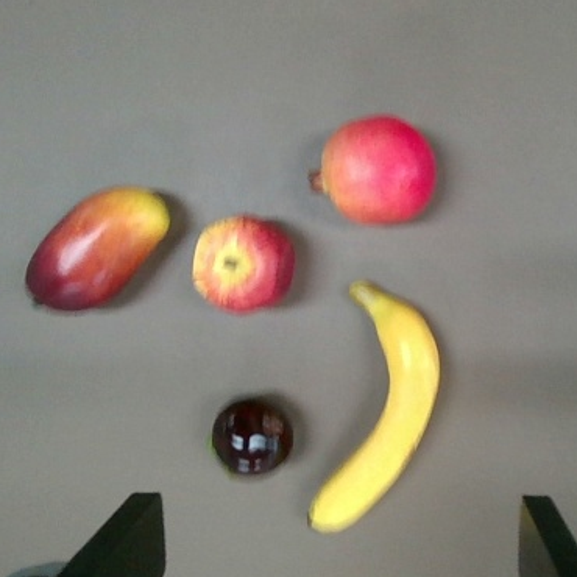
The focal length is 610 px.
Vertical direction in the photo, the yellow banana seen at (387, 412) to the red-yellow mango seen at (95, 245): up.
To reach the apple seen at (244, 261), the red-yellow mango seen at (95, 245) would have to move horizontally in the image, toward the right.
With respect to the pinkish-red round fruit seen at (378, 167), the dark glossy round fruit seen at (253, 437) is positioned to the left in the frame.
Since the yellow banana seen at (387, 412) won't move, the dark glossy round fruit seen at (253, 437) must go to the right in the image to meet it.
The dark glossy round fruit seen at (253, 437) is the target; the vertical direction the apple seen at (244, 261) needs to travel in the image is down.
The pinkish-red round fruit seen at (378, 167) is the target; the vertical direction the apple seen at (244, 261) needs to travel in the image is up.
